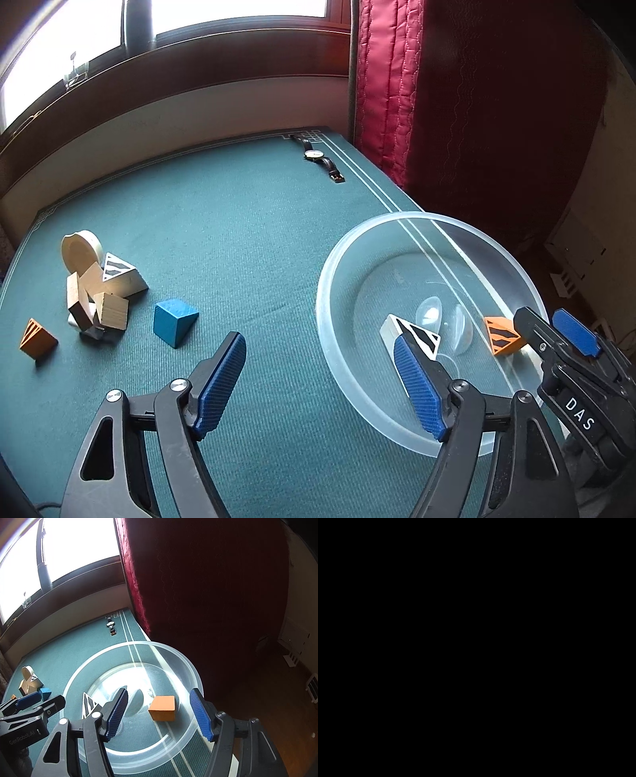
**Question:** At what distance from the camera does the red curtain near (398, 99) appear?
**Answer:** around 28.2 cm

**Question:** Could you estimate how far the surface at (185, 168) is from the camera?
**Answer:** around 35.2 cm

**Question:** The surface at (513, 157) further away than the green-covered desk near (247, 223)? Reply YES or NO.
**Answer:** YES

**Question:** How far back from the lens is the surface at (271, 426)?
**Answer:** around 13.8 cm

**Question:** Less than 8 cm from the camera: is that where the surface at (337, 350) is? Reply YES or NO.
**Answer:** NO

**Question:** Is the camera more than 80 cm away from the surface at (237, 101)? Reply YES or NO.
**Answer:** NO

